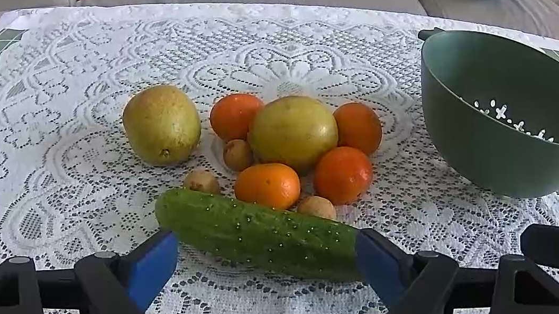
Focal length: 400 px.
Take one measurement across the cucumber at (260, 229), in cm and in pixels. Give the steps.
Real size ≈ 3.6 cm
Opposite edges: (253, 264), (265, 207)
Size in the image = √((265 - 253)² + (264 - 207)²) = 58 px
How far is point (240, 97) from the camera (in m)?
0.33
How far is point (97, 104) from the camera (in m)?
0.39
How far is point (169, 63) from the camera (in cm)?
46.2
